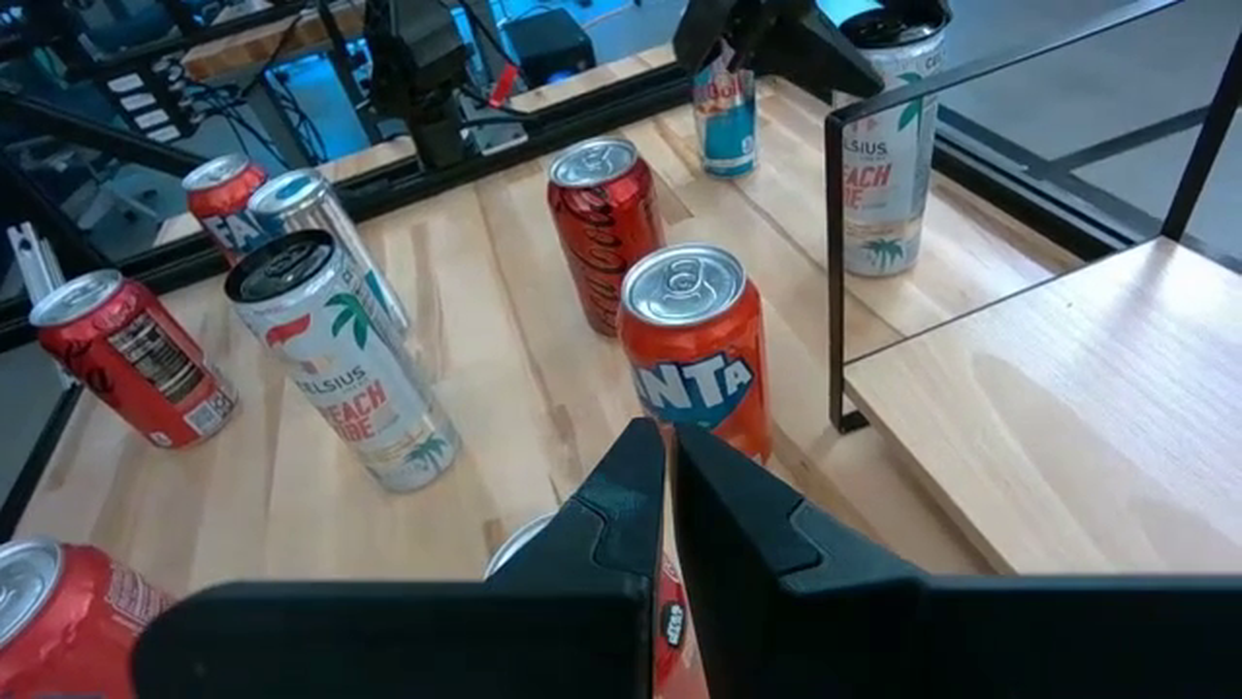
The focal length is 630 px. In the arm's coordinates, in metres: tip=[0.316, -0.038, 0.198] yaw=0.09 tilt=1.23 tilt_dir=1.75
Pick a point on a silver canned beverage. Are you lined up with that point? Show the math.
Silver canned beverage: pixel (299, 292)
Going straight down, the gripper lands: below the image
Offset right in the image ≈ -0.170 m
Offset up in the image ≈ 0.159 m
Image right, in the arm's axes = (cos(yaw), sin(yaw)) = (cos(0.09), sin(0.09)) = (0.996, 0.090)
Image up, in the arm's axes = (-sin(yaw), cos(yaw)) = (-0.090, 0.996)
Move = offset right · image right + offset up · image up = -0.170 · (0.996, 0.090) + 0.159 · (-0.090, 0.996) = (-0.184, 0.143) m
Goal = tip + move = (0.316, -0.038) + (-0.184, 0.143) = (0.132, 0.105) m
Length of the move = √((-0.184)² + 0.143²) = 0.233 m
Lined up (within 0.02 m)? 0.233 ≥ 0.02, so no
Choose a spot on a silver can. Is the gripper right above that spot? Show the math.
Silver can: pixel (295, 204)
Going straight down, the gripper lands: below the image
Offset right in the image ≈ -0.240 m
Offset up in the image ≈ 0.294 m
Image right, in the arm's axes = (cos(yaw), sin(yaw)) = (cos(0.09), sin(0.09)) = (0.996, 0.090)
Image up, in the arm's axes = (-sin(yaw), cos(yaw)) = (-0.090, 0.996)
Move = offset right · image right + offset up · image up = -0.240 · (0.996, 0.090) + 0.294 · (-0.090, 0.996) = (-0.266, 0.271) m
Goal = tip + move = (0.316, -0.038) + (-0.266, 0.271) = (0.050, 0.233) m
Length of the move = √((-0.266)² + 0.271²) = 0.380 m
Lined up (within 0.02 m)? 0.380 ≥ 0.02, so no
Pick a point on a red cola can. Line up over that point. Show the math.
Red cola can: pixel (602, 187)
Going straight down, the gripper lands: below the image
Offset right in the image ≈ -0.039 m
Offset up in the image ≈ 0.257 m
Image right, in the arm's axes = (cos(yaw), sin(yaw)) = (cos(0.09), sin(0.09)) = (0.996, 0.090)
Image up, in the arm's axes = (-sin(yaw), cos(yaw)) = (-0.090, 0.996)
Move = offset right · image right + offset up · image up = -0.039 · (0.996, 0.090) + 0.257 · (-0.090, 0.996) = (-0.062, 0.252) m
Goal = tip + move = (0.316, -0.038) + (-0.062, 0.252) = (0.254, 0.214) m
Length of the move = √((-0.062)² + 0.252²) = 0.260 m
Lined up already (within 0.02 m)? 0.260 ≥ 0.02, so no
